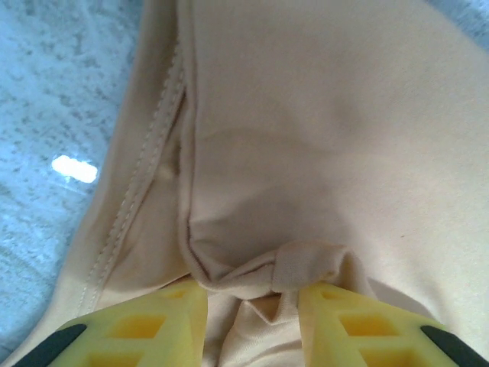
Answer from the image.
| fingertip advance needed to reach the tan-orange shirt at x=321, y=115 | 1.6 centimetres |
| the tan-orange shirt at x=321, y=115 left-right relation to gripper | right |
